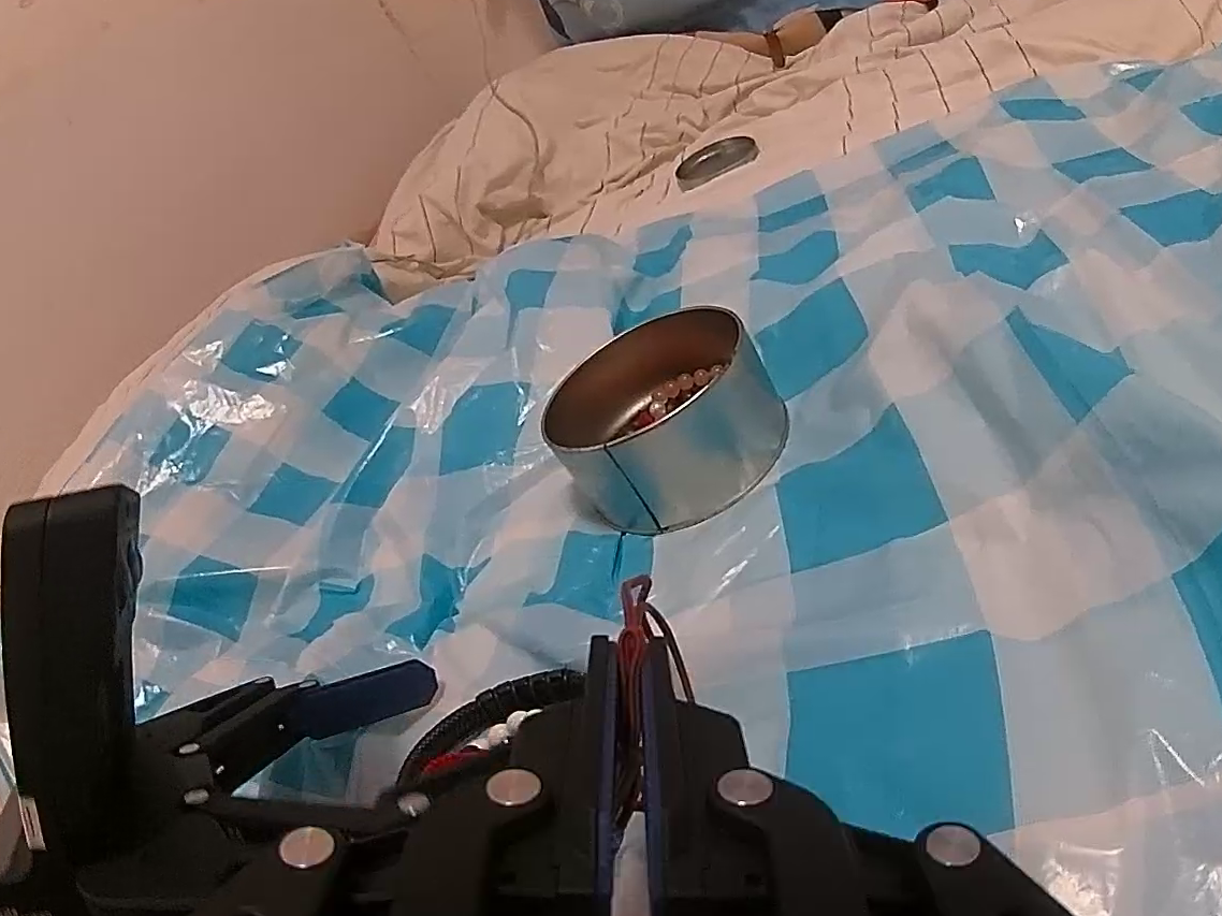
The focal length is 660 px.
grip width for the round metal tin: 9 cm
the round metal tin distance from lens: 25 cm
